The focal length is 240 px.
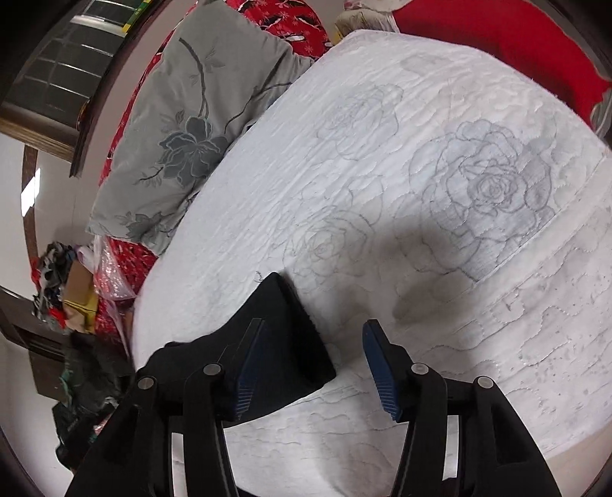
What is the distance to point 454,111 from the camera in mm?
127

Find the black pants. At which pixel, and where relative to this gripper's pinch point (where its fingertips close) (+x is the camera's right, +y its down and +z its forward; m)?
(283, 337), offset (-0.022, 0.017, 0.034)

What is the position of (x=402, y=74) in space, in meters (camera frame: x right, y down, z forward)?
(0.090, -0.189, 0.167)

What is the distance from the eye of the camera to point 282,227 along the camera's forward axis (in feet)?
0.713

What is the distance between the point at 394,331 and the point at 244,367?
87 mm

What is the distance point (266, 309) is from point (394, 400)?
0.140 m

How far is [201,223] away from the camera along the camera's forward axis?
1.209 feet

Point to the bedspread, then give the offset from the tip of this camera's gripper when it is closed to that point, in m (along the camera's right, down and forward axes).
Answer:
(420, 190), offset (0.070, -0.083, 0.008)

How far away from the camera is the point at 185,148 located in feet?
1.236

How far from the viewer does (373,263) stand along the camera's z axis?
0.148 metres

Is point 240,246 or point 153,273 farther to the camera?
point 153,273

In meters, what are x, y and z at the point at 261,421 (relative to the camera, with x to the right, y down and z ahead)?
(-0.047, 0.147, 0.179)

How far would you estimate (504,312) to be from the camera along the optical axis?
0.088 metres

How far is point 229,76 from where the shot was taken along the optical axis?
0.941 feet

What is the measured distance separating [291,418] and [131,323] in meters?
0.940

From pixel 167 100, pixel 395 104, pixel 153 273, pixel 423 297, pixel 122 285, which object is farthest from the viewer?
pixel 122 285

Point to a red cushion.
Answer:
(504, 41)

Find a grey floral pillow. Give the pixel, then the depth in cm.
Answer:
[191,126], 34.5 cm

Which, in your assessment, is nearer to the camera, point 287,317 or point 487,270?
point 487,270

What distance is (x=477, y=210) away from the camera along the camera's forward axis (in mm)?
109

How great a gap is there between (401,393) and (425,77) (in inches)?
9.58
